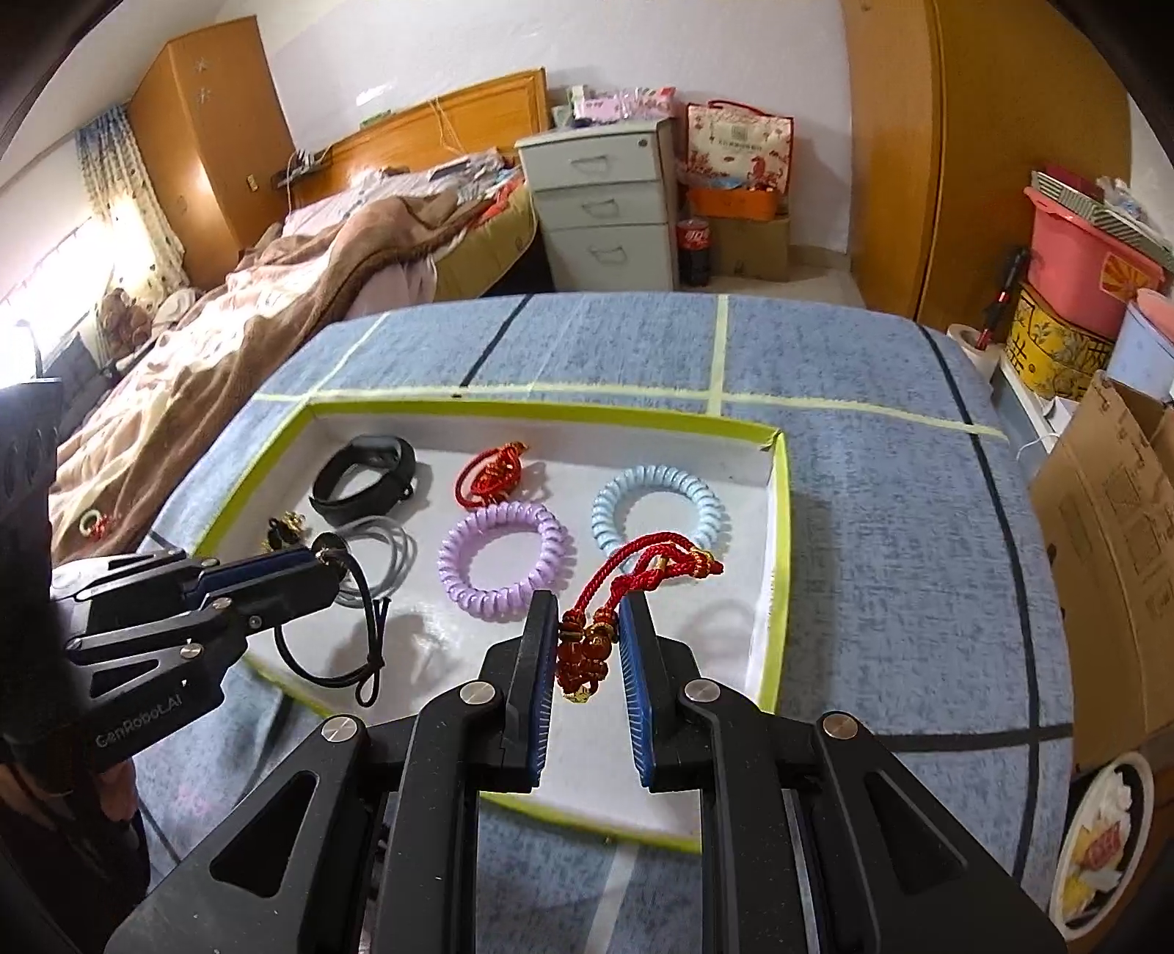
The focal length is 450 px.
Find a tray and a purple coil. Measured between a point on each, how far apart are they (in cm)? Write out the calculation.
Tray: pixel (731, 617), depth ≈ 15.2 cm
Purple coil: pixel (507, 601), depth ≈ 16.6 cm
Difference in the image plane ≈ 8.2 cm
Depth difference = 16.6 - 15.2 = 1.4 cm
Straight-line distance = sqrt(difference in the image plane^2 + depth difference^2) = sqrt(8.2^2 + 1.4^2) = 8.3 cm
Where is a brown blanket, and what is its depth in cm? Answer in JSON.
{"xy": [287, 289], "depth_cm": 87.1}
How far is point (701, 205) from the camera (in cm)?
119.0
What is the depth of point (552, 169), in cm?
101.5
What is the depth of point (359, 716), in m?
0.146
